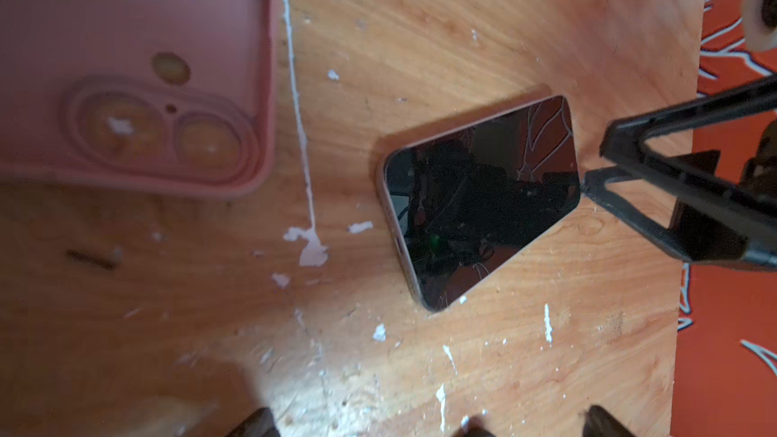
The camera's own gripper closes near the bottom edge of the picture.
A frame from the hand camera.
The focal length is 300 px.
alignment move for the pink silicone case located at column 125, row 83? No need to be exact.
0.08 m to the left, then 0.09 m up
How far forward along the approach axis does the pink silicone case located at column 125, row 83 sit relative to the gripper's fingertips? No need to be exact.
Approximately 0.03 m
